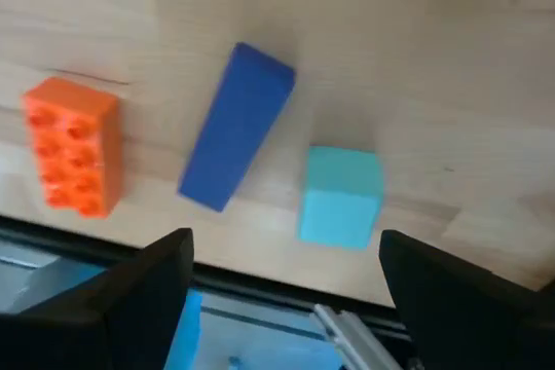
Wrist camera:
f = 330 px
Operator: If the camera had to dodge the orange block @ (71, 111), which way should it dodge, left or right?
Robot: right
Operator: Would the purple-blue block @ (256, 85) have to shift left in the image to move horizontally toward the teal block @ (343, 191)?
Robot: no
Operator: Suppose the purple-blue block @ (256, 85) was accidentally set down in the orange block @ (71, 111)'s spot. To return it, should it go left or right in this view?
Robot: right
